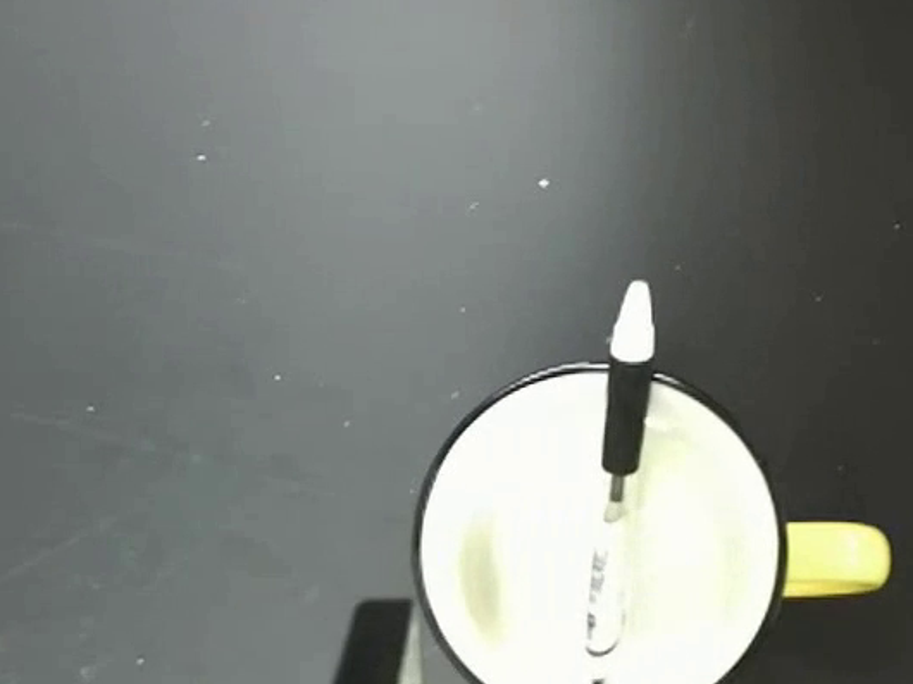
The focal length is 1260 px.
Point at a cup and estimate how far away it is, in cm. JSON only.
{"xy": [509, 519], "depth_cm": 32.5}
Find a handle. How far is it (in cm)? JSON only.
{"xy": [838, 550], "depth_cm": 33.0}
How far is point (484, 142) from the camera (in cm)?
43.4
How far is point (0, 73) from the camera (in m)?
0.453
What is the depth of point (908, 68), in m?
0.427
